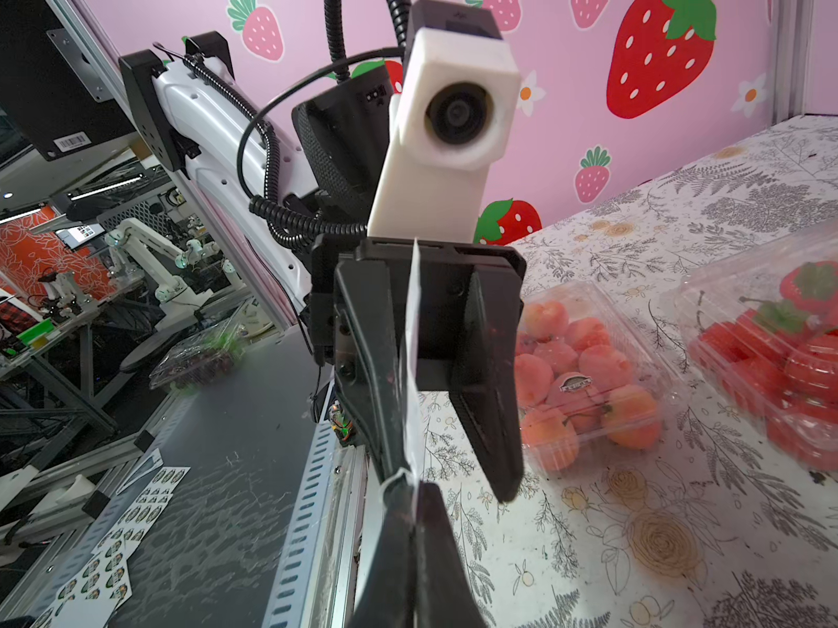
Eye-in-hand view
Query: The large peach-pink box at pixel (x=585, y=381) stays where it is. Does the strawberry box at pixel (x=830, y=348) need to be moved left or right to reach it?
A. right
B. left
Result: B
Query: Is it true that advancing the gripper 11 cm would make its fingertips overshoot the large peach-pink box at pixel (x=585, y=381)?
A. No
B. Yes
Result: A
